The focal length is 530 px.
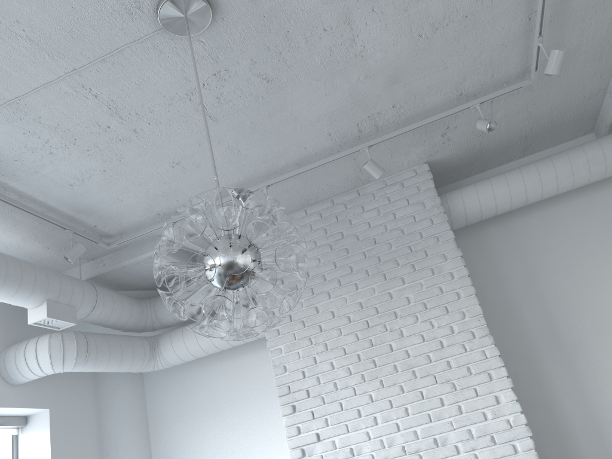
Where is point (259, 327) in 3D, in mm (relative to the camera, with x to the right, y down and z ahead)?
(-172, 362, 1964)

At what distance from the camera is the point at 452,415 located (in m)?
3.63

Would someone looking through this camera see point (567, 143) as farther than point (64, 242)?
Yes

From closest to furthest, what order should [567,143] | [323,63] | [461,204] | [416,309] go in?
[323,63], [416,309], [461,204], [567,143]

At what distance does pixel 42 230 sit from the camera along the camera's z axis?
3.88m

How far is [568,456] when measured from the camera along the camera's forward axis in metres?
3.83

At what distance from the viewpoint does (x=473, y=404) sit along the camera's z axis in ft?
11.8

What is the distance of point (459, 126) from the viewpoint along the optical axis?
3931mm

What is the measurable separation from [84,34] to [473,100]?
2427mm

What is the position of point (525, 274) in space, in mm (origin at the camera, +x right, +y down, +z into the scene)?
(1796, 369, 4335)

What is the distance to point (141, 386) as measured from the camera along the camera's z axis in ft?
16.7

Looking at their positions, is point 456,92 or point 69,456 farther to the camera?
point 69,456

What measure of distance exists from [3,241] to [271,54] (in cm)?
252

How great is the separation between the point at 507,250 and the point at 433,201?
84 cm

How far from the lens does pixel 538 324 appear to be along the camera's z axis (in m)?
4.18

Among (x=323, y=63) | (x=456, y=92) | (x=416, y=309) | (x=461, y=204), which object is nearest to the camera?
(x=323, y=63)

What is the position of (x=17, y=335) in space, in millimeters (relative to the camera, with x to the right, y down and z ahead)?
(-2337, 858, 4286)

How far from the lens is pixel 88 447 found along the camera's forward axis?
4.60 meters

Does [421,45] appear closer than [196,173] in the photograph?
Yes

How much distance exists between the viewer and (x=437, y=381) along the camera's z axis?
12.2 feet

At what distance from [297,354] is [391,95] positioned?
2.06 meters

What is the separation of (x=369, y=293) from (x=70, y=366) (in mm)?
2357

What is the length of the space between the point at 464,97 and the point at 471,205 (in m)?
0.95
